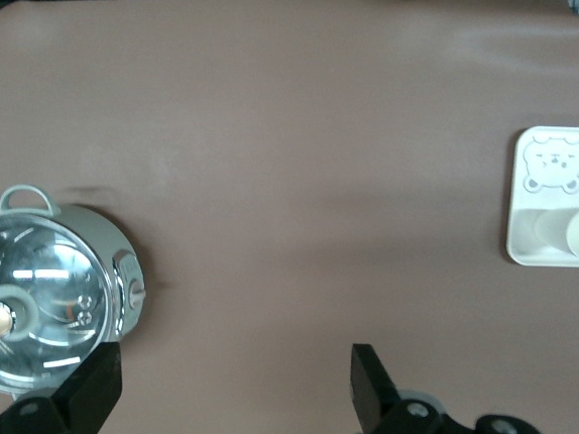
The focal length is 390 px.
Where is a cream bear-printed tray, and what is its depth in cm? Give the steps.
Pixel: (545, 195)
Opposite edges: (543, 126), (543, 265)
Span in pixels = 265 − 126 = 139 px
Actual span ≈ 22.4 cm
Distance from the camera = focal length × actual span / span in pixels = 390 × 22.4 / 139 = 62.8 cm
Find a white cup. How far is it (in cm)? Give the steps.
Pixel: (556, 228)
Opposite edges: (556, 210), (556, 247)
Span in pixels = 247 − 210 = 37 px
Actual span ≈ 5.7 cm
Distance from the camera = focal length × actual span / span in pixels = 390 × 5.7 / 37 = 60.1 cm
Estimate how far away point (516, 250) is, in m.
0.63
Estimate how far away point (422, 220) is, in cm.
63.2
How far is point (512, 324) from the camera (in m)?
0.65
